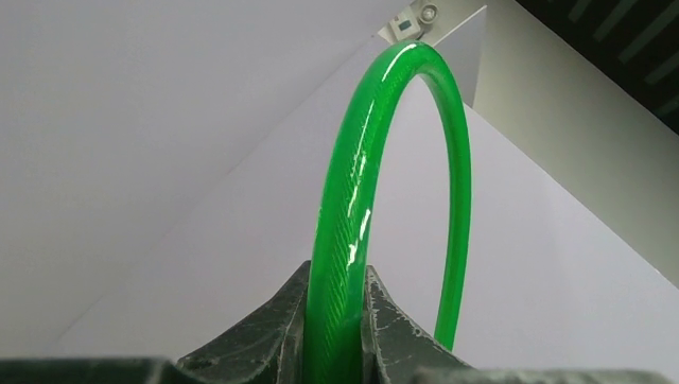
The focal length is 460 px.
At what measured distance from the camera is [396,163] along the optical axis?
0.816 meters

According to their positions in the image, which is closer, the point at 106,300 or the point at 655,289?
the point at 655,289

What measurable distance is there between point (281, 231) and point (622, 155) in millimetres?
2886

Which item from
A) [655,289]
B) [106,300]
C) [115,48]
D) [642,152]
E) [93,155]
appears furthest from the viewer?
[642,152]

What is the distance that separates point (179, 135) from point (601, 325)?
0.718 meters

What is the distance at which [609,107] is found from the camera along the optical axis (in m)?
3.022

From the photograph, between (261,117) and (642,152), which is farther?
(642,152)

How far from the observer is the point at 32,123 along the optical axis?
0.506 metres

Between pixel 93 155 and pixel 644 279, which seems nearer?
pixel 93 155

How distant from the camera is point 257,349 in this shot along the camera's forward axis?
7.8cm

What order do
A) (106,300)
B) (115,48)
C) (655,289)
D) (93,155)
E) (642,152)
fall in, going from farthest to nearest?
(642,152) → (106,300) → (655,289) → (93,155) → (115,48)

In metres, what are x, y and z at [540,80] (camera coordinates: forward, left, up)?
(3.175, -1.429, 0.794)

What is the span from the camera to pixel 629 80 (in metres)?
2.939

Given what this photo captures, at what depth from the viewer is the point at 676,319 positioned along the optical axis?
69.0 cm

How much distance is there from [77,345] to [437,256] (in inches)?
26.77

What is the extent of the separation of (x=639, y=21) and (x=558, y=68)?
2.082 ft

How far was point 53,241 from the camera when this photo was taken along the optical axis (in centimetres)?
66.5

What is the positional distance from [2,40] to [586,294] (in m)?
0.814

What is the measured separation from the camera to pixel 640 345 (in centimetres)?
68.6

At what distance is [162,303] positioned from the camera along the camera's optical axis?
2.787 feet

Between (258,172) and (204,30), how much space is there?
322 mm

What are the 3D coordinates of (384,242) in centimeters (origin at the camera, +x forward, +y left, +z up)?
(79.1, -7.9, -8.7)

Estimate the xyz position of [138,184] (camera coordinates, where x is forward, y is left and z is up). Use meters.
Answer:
(0.711, 0.305, 0.012)
